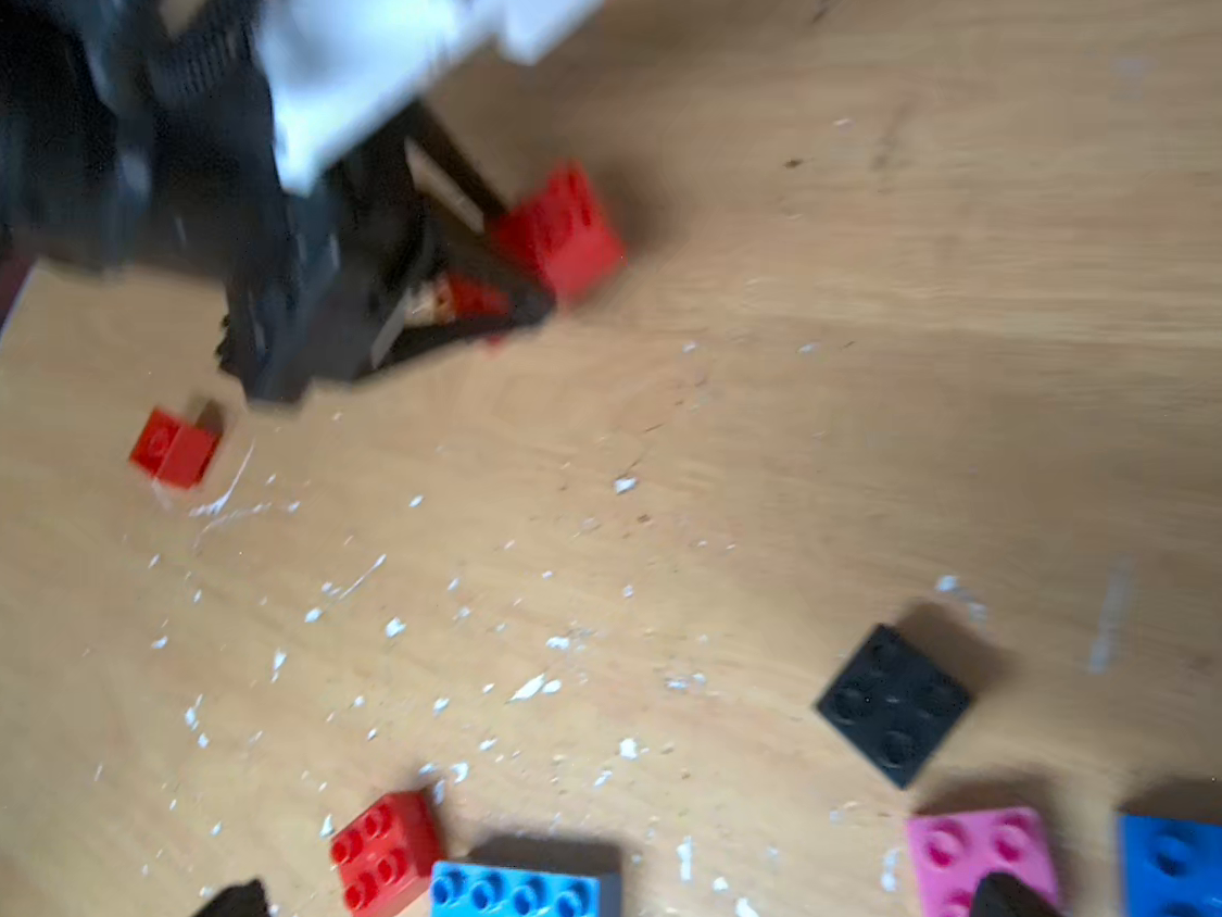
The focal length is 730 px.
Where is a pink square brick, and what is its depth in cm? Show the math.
Pixel: (970, 852)
Edge pixels: (917, 894), (1053, 859)
Span in the image = sqrt((1053 - 917)**2 + (894 - 859)**2) = 140 px
Actual span ~ 3.4 cm
Distance from the camera = focal length * actual span / span in the image = 730 * 3.4 / 140 = 17.7 cm
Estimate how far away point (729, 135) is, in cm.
30.7
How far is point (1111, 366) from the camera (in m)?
0.22
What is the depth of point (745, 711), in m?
0.24
